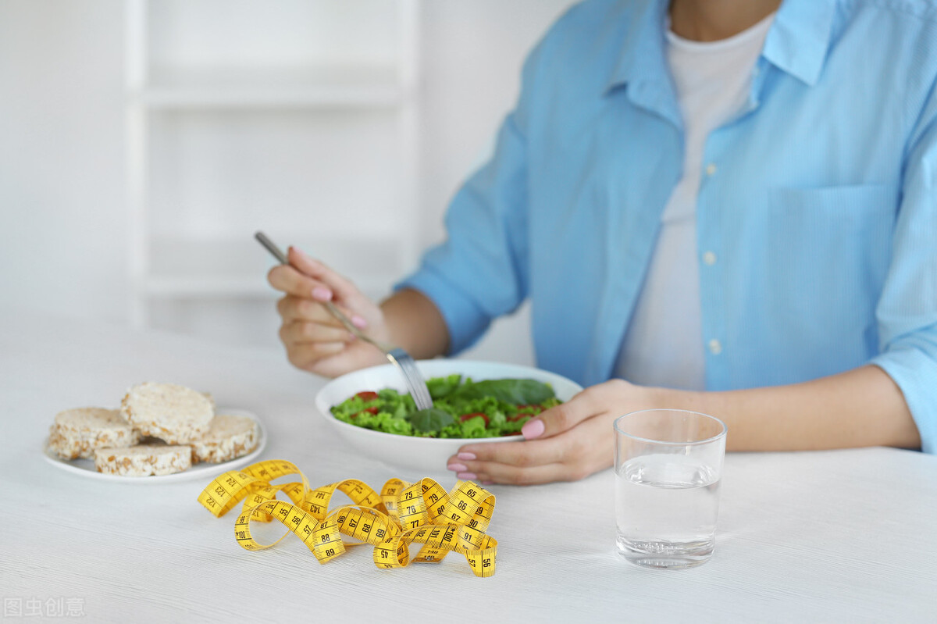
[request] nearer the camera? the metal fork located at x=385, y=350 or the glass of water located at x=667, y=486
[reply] The glass of water.
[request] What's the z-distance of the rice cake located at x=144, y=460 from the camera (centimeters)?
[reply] 101.7 cm.
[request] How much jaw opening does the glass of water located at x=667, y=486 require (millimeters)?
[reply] 70 mm.
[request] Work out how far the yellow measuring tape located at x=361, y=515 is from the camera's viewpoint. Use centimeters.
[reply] 94.2 cm.
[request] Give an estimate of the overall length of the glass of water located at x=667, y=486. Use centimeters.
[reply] 10.8 cm.
